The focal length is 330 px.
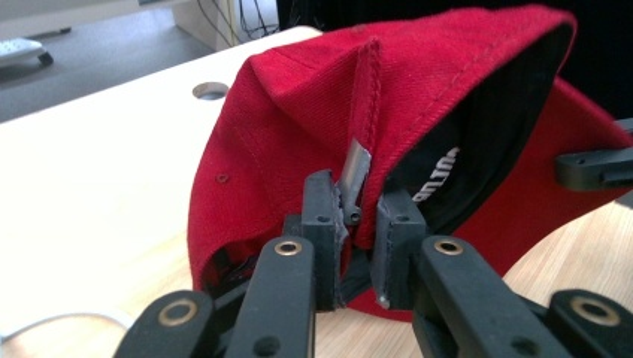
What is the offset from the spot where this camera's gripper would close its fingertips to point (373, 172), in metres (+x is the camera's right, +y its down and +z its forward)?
(0.006, -0.004, -0.022)

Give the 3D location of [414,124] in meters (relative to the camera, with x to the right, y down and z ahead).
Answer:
(0.025, -0.014, 0.083)

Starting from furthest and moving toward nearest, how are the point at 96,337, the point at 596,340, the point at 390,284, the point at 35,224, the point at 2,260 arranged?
the point at 35,224, the point at 2,260, the point at 96,337, the point at 390,284, the point at 596,340

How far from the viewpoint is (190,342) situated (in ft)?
0.163

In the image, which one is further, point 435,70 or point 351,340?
point 351,340

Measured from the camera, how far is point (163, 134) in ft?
1.193

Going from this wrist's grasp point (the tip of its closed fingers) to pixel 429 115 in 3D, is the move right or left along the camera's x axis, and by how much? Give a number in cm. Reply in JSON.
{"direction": "right", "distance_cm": 1.8}

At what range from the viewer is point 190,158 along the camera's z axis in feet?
1.119

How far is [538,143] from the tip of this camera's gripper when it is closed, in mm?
107

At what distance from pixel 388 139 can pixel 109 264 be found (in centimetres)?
26.2

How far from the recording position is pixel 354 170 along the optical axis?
9.2cm

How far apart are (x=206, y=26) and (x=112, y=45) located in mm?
485

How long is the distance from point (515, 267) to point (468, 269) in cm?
26.4

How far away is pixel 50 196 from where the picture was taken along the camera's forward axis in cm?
29.7

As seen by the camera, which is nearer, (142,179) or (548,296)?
(548,296)

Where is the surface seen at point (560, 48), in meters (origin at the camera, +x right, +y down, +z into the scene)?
(0.069, -0.037, 0.090)

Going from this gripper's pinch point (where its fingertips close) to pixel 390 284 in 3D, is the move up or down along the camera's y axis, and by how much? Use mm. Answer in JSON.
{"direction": "down", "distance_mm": 25}

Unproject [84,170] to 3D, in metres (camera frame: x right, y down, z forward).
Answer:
(-0.231, -0.008, 0.320)

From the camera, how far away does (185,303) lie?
5.8 centimetres

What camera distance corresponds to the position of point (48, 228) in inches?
10.77

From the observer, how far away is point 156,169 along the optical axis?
1.074 feet

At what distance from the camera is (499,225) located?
7.22 inches

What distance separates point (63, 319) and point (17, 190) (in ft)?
0.502

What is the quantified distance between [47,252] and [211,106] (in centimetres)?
22.6

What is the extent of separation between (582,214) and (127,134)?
16.01 inches

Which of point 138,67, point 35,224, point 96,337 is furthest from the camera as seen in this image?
point 138,67

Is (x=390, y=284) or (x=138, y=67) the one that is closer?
(x=390, y=284)
